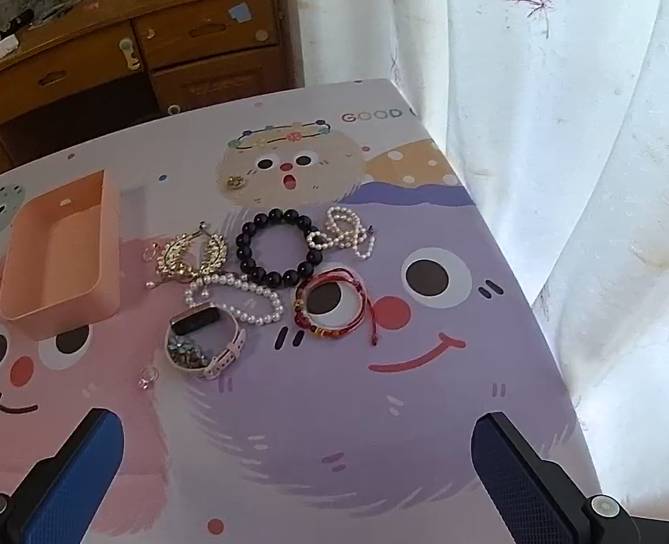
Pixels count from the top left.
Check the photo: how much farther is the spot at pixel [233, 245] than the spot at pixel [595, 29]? approx. 215 millimetres
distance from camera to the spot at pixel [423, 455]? approx. 300 millimetres
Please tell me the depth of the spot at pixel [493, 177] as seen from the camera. approx. 408 millimetres
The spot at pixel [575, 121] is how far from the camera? approx. 271 millimetres
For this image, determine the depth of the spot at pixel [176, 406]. approx. 324 millimetres
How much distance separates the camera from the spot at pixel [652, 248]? approx. 203 millimetres
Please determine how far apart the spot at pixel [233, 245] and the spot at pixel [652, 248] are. approx. 370 millimetres
